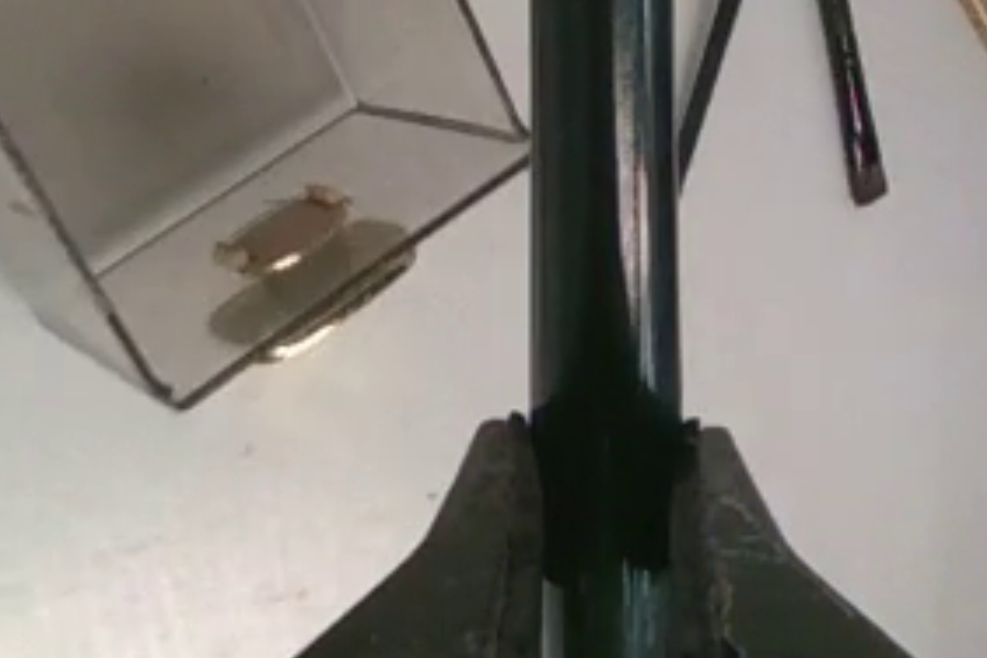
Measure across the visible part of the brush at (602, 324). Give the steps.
Real size ~ 1.2 cm
Opposite edges: (535, 326), (678, 323)
Size in the image = sqrt((678 - 535)**2 + (326 - 323)**2) = 143 px
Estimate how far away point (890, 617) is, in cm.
46.2
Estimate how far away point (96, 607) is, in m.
0.300
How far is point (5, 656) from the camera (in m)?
0.289
